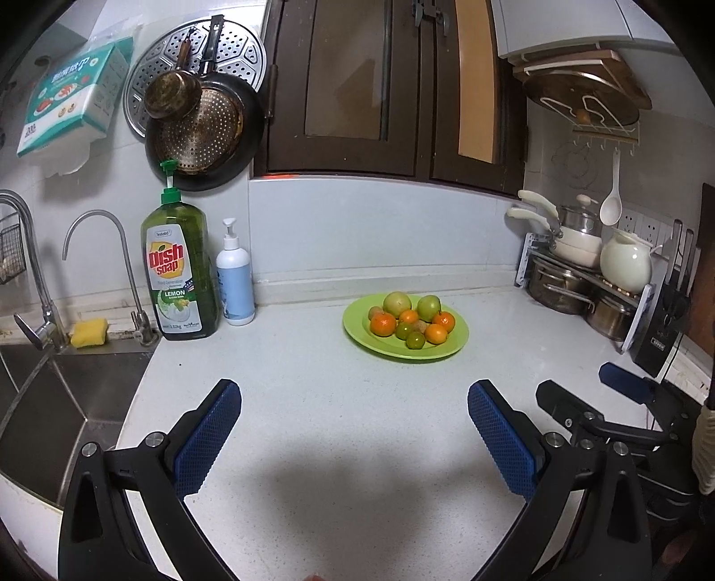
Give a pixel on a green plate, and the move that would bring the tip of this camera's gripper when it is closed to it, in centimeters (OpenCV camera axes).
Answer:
(452, 346), offset (15.2, 3.2, 27.8)

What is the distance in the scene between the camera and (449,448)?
0.258 m

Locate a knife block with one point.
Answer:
[666,322]

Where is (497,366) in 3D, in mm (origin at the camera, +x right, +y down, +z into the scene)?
(228, 100, 389)

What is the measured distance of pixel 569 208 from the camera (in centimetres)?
52.7

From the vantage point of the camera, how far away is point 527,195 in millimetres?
555

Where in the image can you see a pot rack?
(581, 286)

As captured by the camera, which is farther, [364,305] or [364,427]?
[364,305]

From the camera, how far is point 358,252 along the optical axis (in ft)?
1.869

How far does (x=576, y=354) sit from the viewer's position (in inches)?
16.18

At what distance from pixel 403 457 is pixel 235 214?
47.5 cm

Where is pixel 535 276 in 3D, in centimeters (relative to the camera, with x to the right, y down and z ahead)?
(49.7, -7.4, 63.6)

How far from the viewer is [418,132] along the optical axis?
0.548m

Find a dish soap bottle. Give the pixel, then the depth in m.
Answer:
(178, 272), 0.354 m

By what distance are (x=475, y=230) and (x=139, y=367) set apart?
0.780 metres

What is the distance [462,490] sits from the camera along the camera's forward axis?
8.14 inches

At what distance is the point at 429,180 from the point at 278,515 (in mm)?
695

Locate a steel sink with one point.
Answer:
(53,402)

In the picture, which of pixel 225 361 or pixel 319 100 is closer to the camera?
pixel 225 361

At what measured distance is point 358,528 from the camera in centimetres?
17.6

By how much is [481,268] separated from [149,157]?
0.807 meters

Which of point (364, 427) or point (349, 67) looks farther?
point (349, 67)

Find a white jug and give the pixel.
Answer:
[626,264]
